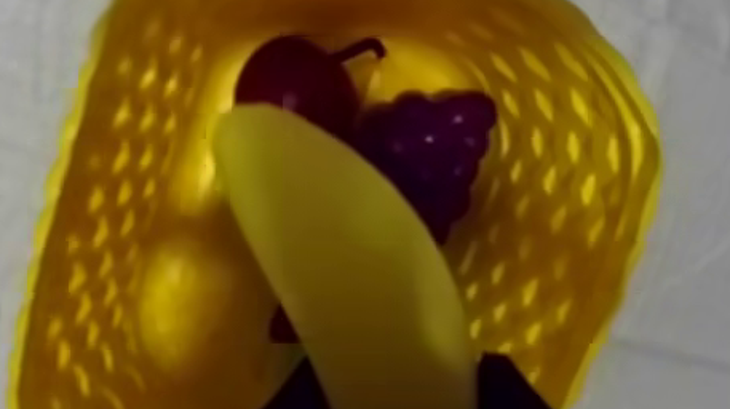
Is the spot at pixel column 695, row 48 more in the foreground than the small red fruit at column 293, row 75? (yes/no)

No

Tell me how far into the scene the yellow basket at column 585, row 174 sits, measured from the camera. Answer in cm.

Its depth is about 21.7 centimetres.

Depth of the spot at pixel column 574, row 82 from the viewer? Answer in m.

That's 0.202 metres.

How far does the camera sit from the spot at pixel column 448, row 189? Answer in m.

About 0.236 metres.

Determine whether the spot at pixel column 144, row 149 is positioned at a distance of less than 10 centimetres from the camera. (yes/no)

No

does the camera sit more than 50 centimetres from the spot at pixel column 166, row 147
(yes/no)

No

